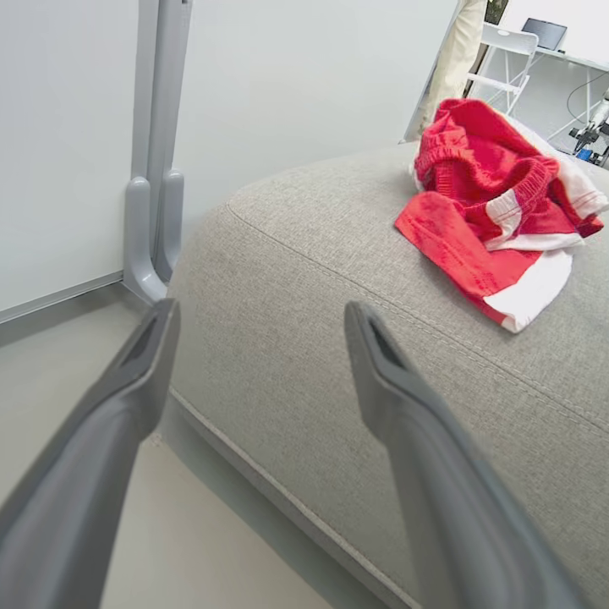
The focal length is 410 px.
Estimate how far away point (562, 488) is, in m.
0.239
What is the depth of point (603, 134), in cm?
199.7
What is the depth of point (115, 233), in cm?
61.7
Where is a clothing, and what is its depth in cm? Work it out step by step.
Location: (507, 205)
Opposite edges: (415, 158), (571, 266)
Size in the image = √((571 - 415)² + (266 - 158)²) = 190 px
Physical size ≈ 15.4 cm
Distance = focal length · physical size / size in the image = 410 · 15.4 / 190 = 33.2 cm
